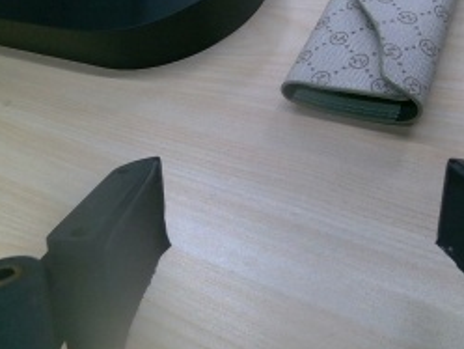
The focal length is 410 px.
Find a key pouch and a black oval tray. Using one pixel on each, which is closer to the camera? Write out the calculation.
Key pouch: pixel (360, 75), depth: about 17.6 cm
Black oval tray: pixel (116, 0), depth: about 29.2 cm
Depths: 17.6 < 29.2
Closer: key pouch
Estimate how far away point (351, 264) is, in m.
0.151
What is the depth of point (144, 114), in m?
0.220
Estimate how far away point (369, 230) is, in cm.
15.6
